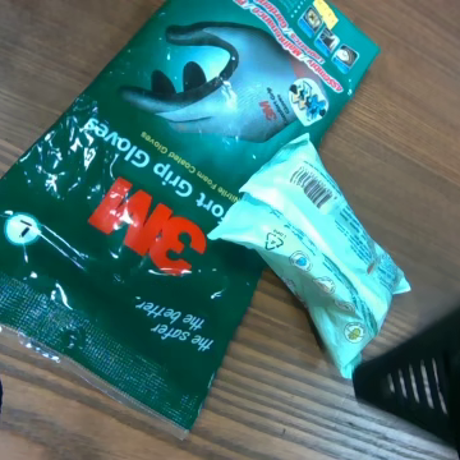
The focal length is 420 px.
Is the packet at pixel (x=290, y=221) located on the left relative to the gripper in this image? No.
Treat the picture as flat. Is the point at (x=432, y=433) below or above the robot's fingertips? Below.
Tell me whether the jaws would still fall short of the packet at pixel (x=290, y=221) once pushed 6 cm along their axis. Yes.
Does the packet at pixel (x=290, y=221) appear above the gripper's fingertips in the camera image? Yes.
